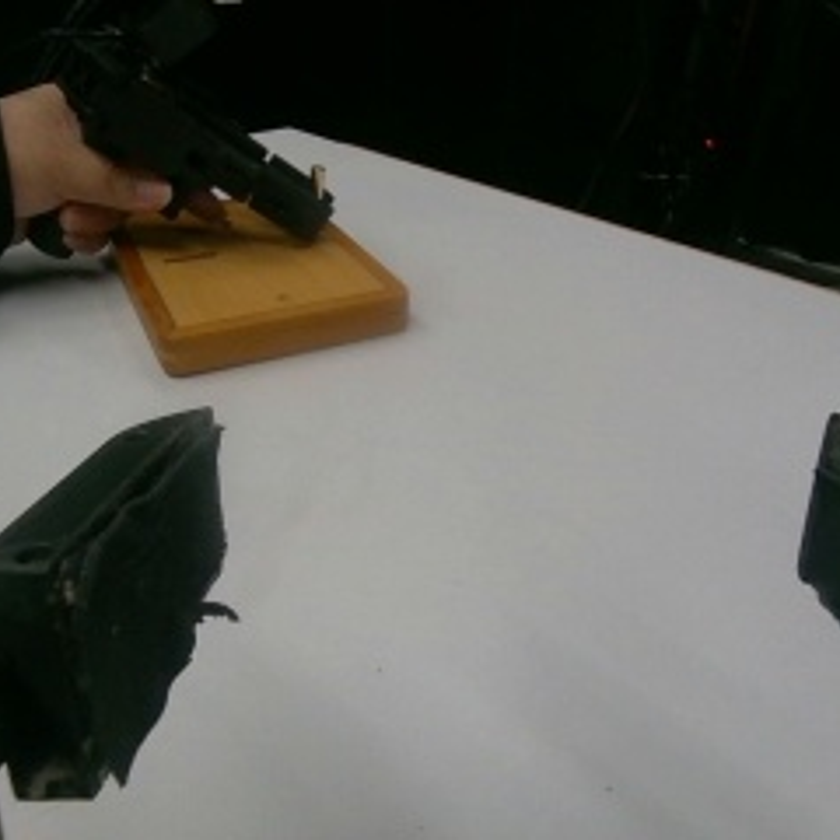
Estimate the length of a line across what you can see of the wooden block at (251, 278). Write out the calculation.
Actual size ≈ 12.3 cm
Opposite edges: (133, 301), (374, 256)
Size in pixels = √((374 − 133)² + (301 − 256)²) = 245 px
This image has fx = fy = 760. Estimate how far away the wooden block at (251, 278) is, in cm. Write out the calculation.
Distance = focal length × actual size / size in pixels = 760 × 12.3 / 245 = 38.2 cm
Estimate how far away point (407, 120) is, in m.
1.663
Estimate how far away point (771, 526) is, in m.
0.269
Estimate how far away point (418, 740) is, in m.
0.195
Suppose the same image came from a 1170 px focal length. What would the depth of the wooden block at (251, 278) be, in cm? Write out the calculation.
Distance = focal length × actual size / size in pixels = 1170 × 12.3 / 245 = 58.7 cm
